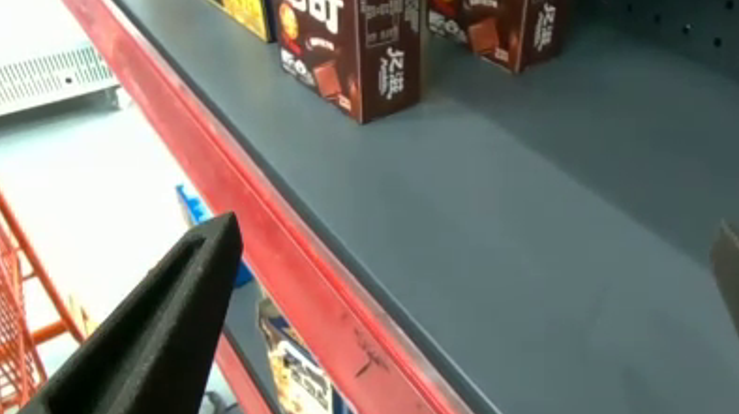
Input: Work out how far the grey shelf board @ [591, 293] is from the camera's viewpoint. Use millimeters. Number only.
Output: 263
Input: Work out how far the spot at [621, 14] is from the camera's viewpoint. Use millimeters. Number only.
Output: 455
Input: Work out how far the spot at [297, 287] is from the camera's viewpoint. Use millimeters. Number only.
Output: 313
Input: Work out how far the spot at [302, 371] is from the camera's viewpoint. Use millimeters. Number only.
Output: 579
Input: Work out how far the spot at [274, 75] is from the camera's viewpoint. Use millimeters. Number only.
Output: 434
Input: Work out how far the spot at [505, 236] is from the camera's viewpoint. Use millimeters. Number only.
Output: 295
